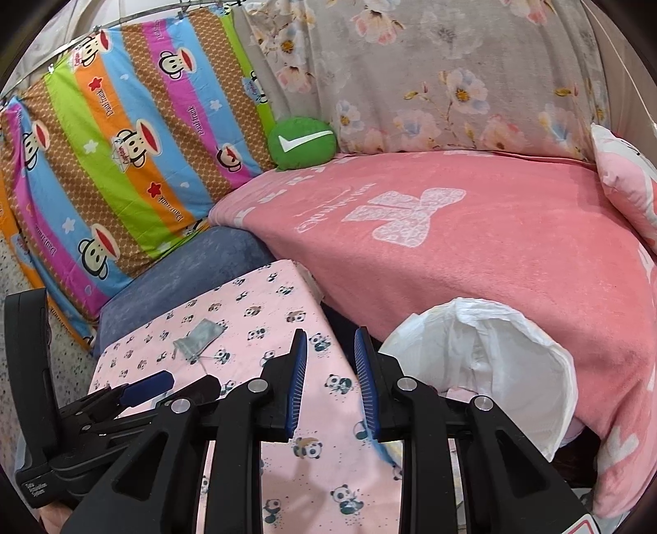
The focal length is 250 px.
closest to lens, the spot at pixel [212, 353] or the spot at pixel [469, 344]:
the spot at pixel [469, 344]
direct distance the spot at pixel [120, 238]–the spot at pixel [150, 253]:
16.0 cm
the spot at pixel [469, 344] to the spot at pixel [512, 361] dist:
7.4 cm
